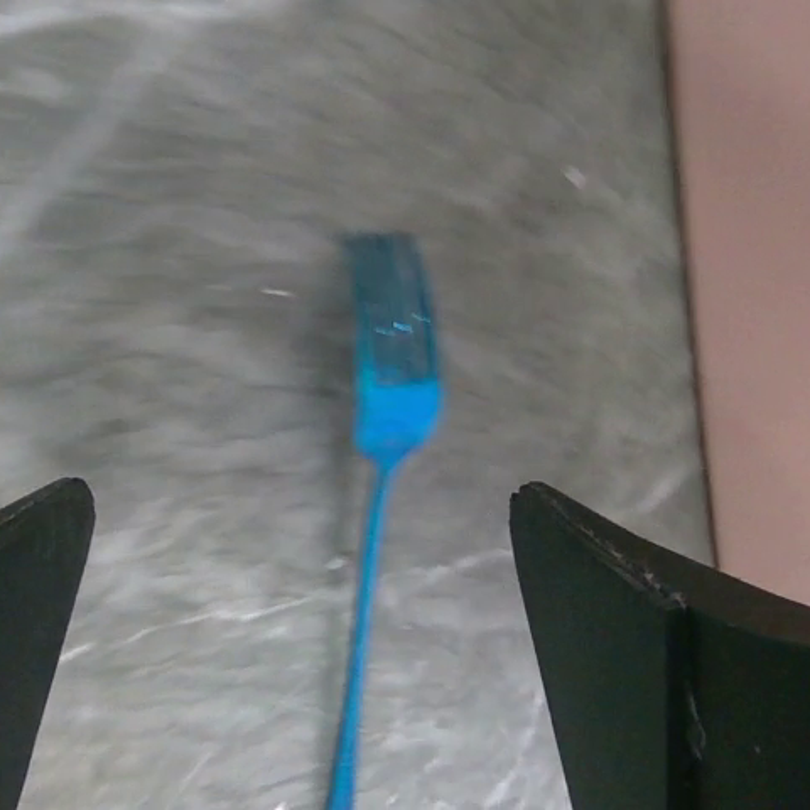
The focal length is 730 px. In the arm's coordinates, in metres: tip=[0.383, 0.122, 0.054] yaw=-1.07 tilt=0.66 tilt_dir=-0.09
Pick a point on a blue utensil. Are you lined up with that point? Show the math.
Blue utensil: at (397, 361)
Spot straight below the gripper: (238, 421)
Offset right in the picture ≈ 0.037 m
Offset up in the picture ≈ 0.016 m
Picture right, in the arm's axes = (cos(yaw), sin(yaw)) = (cos(-1.07), sin(-1.07)) = (0.480, -0.877)
Picture up, in the arm's axes = (-sin(yaw), cos(yaw)) = (0.877, 0.480)
Move = offset right * picture right + offset up * picture up = 0.037 * (0.480, -0.877) + 0.016 * (0.877, 0.480) = (0.032, -0.025) m
Goal = tip + move = (0.383, 0.122) + (0.032, -0.025) = (0.415, 0.097) m
Length of the move = sqrt(0.032^2 + (-0.025)^2) = 0.041 m
Lined up (within 0.02 m)? 0.041 >= 0.02, so no
